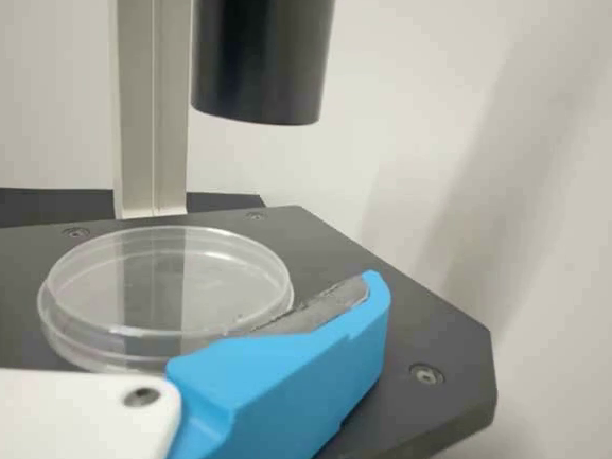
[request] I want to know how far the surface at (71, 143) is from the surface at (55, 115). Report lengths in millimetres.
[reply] 46 mm
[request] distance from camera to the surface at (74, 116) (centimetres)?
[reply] 71.5 cm
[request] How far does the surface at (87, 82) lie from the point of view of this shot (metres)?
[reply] 0.700 m
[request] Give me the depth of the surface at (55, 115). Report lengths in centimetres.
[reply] 70.7 cm
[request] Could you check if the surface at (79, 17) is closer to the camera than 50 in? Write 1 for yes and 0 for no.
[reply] 1
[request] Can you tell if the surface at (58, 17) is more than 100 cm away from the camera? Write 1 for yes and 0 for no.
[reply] 0
